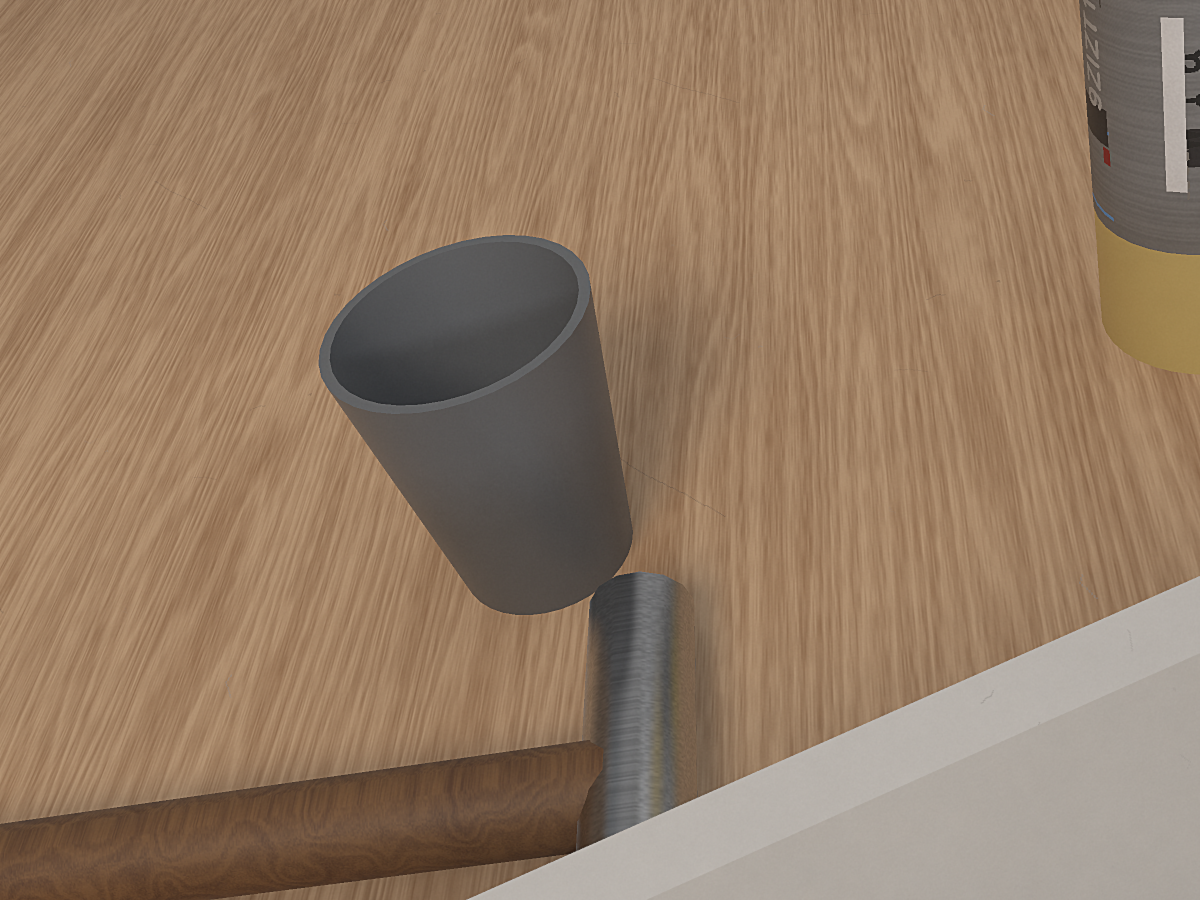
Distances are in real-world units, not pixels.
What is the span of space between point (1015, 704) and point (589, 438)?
191mm

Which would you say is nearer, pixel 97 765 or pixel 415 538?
pixel 97 765

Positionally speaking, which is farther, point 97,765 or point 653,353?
point 653,353

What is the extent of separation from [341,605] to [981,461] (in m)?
0.184

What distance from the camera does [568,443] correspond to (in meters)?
0.374

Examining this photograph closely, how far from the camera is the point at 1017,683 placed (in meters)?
0.205

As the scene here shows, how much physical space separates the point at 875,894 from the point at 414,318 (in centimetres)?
23.7

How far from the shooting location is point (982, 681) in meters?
0.207

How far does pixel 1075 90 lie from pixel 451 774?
0.341 metres

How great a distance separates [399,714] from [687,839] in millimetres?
208

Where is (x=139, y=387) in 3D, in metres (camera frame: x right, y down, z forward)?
(-0.168, -0.023, 0.553)

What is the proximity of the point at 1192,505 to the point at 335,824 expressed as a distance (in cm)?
22.2

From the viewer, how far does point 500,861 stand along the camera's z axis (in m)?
0.343

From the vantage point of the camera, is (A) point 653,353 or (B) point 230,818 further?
(A) point 653,353

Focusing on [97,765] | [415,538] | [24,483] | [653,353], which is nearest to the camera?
[97,765]

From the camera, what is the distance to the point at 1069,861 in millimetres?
220

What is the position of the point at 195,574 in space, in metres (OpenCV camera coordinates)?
(-0.124, 0.038, 0.464)

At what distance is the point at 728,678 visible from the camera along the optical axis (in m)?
0.377

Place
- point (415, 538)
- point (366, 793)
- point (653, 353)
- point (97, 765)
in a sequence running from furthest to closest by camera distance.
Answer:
point (653, 353), point (415, 538), point (97, 765), point (366, 793)

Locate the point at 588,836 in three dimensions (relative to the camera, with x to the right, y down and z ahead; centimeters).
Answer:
(-0.2, 8.2, 32.3)

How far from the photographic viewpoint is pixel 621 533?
0.412m

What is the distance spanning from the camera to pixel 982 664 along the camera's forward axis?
0.359 m

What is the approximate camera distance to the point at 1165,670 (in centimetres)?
20.1
